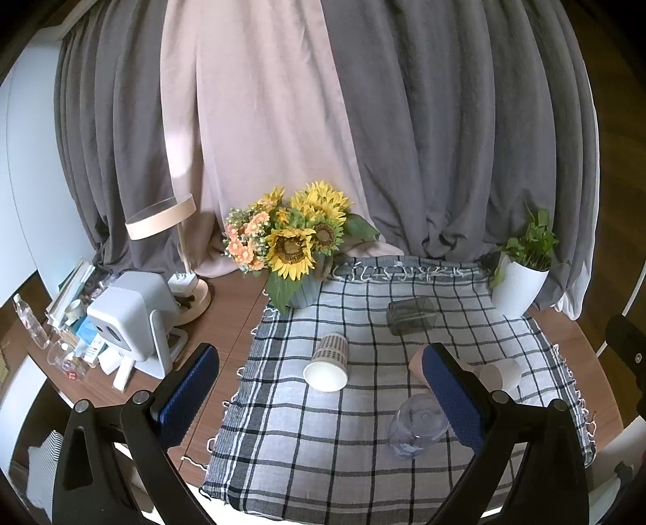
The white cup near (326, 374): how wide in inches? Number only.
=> 2.4
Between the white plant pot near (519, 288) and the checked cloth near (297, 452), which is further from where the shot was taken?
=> white plant pot
